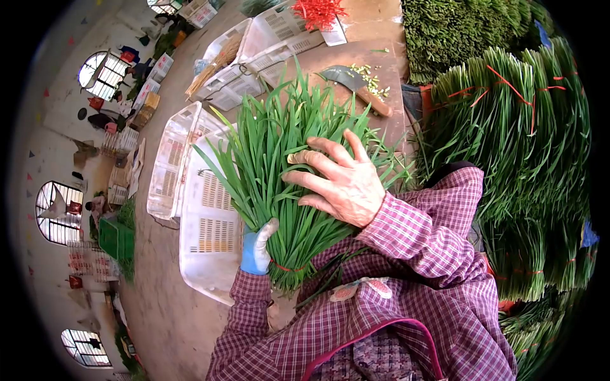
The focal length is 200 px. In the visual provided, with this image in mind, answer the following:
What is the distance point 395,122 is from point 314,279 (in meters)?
0.436

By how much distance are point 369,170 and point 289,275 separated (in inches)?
11.25

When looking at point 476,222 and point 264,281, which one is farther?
point 476,222

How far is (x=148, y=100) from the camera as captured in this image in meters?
1.982

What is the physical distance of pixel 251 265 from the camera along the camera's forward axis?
342 millimetres

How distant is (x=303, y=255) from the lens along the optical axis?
0.366 meters

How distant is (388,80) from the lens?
442 millimetres

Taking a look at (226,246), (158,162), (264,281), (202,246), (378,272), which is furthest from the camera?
(158,162)

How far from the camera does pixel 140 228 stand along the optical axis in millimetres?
1629

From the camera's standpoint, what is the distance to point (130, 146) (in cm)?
220.2

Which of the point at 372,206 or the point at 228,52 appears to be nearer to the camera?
the point at 372,206

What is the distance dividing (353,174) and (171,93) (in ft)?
9.516

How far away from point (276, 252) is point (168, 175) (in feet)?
3.874

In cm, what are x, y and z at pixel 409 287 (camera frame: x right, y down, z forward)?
(18.4, 18.2, 28.1)

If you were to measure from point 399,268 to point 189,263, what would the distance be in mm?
830

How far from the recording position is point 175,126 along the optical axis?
112.3 centimetres

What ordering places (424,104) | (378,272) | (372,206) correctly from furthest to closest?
(424,104), (378,272), (372,206)

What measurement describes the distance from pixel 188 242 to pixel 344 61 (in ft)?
3.143

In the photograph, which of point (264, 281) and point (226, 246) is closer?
point (264, 281)

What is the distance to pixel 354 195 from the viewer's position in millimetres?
236

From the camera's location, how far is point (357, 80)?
1.523ft

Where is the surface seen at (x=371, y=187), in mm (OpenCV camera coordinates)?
(83, 2, 241)

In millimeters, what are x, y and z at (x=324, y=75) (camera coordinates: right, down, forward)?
(56, -348, 542)
